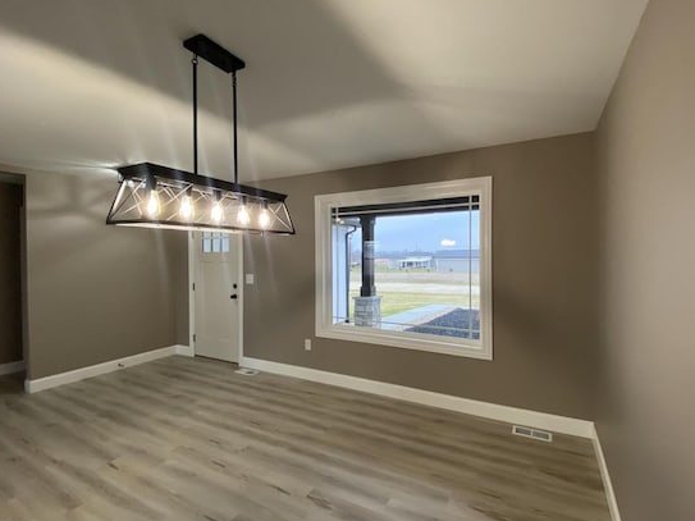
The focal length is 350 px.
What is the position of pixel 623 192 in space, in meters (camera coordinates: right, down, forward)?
(1.41, -0.35, 1.70)

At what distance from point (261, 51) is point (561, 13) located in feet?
4.36

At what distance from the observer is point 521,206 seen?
297 centimetres

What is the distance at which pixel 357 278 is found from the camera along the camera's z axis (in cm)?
413

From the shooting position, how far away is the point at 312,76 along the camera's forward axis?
6.42ft

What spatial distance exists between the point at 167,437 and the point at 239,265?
2275mm

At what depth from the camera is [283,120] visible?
261 cm

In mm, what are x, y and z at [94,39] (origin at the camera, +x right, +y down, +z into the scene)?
(-1138, -1003, 1692)

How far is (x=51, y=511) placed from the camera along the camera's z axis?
220 centimetres

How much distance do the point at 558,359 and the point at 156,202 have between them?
10.1 feet

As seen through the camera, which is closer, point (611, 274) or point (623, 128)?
point (623, 128)

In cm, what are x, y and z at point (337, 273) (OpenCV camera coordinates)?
(-10, 15, 420)

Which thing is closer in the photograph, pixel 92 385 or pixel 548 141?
pixel 548 141

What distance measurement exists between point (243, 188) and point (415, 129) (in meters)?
1.41

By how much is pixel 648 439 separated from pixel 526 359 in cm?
172

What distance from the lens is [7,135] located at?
2.99 metres

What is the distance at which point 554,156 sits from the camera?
2817mm

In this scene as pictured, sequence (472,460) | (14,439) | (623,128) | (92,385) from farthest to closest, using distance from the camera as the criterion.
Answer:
1. (92,385)
2. (14,439)
3. (472,460)
4. (623,128)

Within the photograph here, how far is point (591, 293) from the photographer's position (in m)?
2.67

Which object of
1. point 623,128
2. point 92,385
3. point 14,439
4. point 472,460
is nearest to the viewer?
point 623,128

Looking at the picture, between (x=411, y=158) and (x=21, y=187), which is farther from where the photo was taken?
(x=21, y=187)

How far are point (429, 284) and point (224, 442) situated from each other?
2.31m

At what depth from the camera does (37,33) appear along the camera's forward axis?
1.66 m
